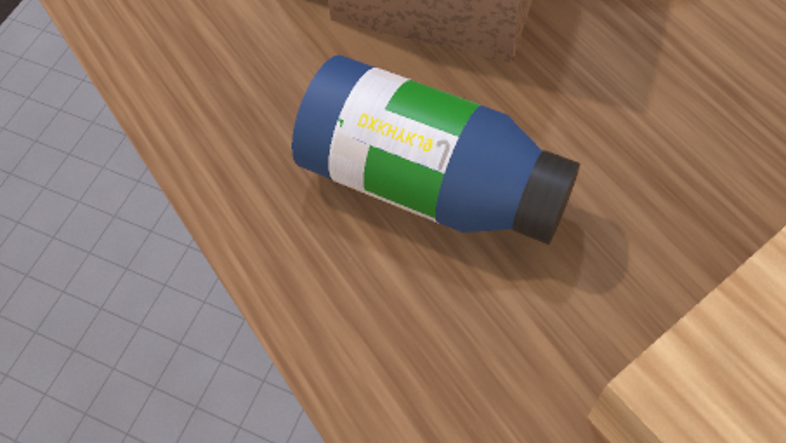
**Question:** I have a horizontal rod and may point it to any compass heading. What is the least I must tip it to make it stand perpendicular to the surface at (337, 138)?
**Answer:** About 43 degrees.

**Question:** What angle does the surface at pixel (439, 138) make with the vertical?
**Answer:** About 76 degrees.

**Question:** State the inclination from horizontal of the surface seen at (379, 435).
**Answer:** About 0 degrees.

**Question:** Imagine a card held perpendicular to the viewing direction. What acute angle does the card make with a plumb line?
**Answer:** About 62 degrees.

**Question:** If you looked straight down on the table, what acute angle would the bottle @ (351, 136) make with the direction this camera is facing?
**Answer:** About 59 degrees.

